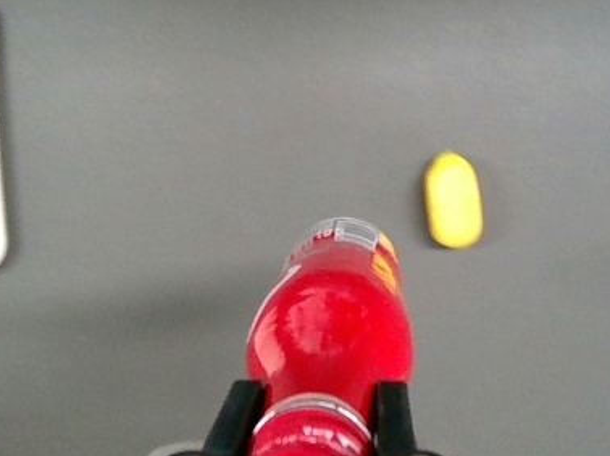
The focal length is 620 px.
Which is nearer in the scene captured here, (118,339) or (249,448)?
(249,448)

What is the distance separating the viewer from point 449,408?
0.620 metres

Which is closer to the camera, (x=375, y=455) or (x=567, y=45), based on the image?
(x=375, y=455)

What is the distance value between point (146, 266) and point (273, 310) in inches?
17.73

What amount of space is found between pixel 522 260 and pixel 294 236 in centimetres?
22.1

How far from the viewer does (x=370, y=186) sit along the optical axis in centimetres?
58.3

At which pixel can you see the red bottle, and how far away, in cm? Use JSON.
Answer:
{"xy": [328, 324], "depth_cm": 16.0}

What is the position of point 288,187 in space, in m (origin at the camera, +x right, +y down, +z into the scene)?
(-0.015, -0.038, 0.585)

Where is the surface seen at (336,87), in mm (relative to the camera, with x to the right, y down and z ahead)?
(29, -129, 567)

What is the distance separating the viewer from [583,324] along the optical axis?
601 millimetres

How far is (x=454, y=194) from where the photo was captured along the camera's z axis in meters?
0.530

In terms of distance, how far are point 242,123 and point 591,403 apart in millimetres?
444

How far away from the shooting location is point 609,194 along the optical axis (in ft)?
1.893

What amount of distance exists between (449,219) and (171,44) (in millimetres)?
294

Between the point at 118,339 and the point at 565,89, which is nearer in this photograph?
the point at 565,89

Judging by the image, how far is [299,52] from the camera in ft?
1.845

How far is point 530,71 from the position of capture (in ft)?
1.835

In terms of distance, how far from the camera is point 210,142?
0.579 metres
